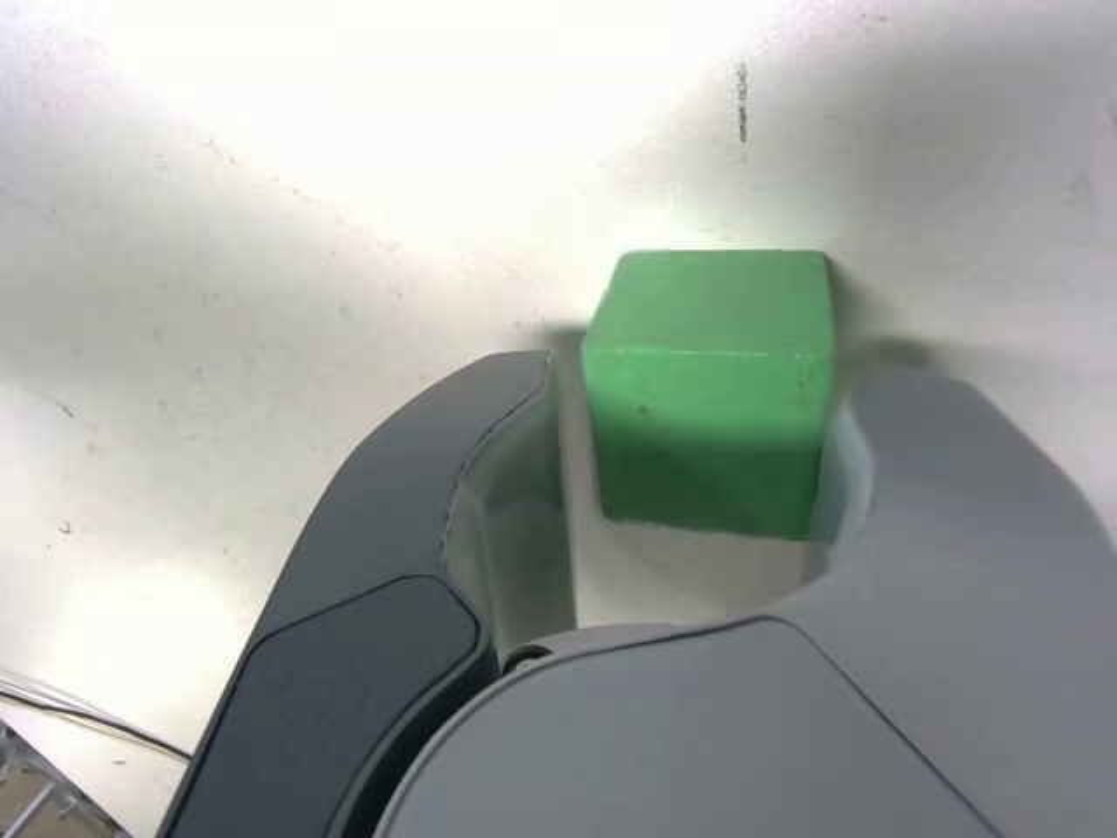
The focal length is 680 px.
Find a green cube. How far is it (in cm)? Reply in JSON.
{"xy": [707, 350], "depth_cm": 10.3}
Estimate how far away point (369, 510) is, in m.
0.086
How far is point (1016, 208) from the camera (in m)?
0.118
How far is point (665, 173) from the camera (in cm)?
13.0
